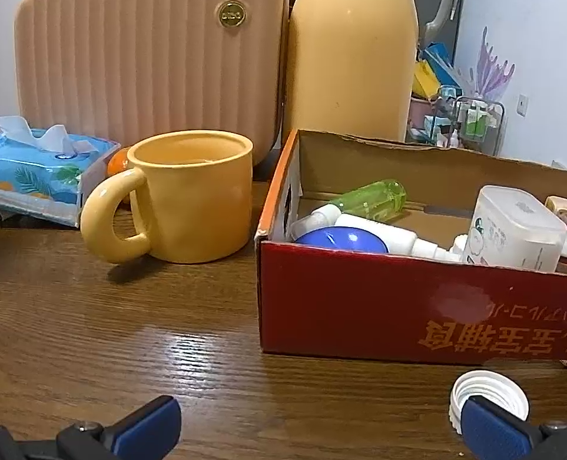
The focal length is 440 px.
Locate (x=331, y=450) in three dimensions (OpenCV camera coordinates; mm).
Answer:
(20, 99, 180)

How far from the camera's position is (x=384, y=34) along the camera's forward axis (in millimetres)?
399

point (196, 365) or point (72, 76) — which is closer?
point (196, 365)

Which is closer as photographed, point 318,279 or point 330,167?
point 318,279

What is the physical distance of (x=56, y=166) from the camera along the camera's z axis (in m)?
0.344

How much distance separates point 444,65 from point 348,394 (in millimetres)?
2352

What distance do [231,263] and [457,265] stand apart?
0.174m

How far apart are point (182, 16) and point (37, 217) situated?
23.1 cm

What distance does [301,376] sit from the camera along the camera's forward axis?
22.2cm

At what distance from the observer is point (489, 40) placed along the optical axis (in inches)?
80.05

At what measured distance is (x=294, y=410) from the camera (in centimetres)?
20.2

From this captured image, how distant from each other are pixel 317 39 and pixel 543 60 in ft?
5.003

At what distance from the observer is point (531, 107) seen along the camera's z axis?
1.561 m

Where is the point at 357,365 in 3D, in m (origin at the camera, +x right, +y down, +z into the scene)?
(0.040, 0.073, 0.230)

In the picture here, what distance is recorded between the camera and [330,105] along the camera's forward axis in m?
0.429

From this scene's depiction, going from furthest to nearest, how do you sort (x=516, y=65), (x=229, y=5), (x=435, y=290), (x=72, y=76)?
(x=516, y=65)
(x=72, y=76)
(x=229, y=5)
(x=435, y=290)

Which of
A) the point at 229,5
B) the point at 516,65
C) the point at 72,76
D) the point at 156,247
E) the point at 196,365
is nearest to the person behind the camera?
the point at 196,365

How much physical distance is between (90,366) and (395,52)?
38.7 centimetres

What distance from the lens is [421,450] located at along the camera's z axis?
178mm

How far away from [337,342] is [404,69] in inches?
12.60

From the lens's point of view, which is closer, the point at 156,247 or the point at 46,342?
the point at 46,342

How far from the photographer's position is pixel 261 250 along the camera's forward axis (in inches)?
8.09

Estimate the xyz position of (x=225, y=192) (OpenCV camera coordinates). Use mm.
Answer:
(-40, -27, 306)
